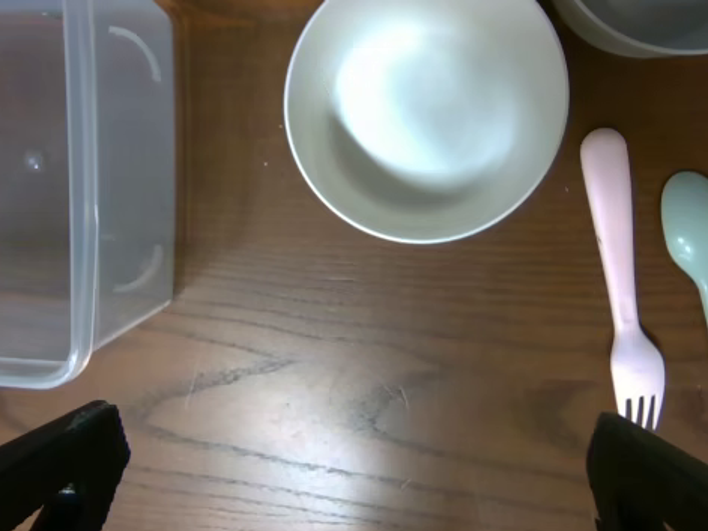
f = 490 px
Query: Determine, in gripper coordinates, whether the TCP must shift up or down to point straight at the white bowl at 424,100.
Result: Up
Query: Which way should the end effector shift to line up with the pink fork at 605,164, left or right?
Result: Right
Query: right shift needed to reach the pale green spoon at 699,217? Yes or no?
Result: Yes
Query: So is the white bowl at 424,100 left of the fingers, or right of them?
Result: Right
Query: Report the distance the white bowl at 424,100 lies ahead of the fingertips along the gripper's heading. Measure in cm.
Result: 18.9 cm
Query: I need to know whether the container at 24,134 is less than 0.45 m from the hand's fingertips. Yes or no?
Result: Yes
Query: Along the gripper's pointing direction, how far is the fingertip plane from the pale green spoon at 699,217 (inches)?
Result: 6.0 in
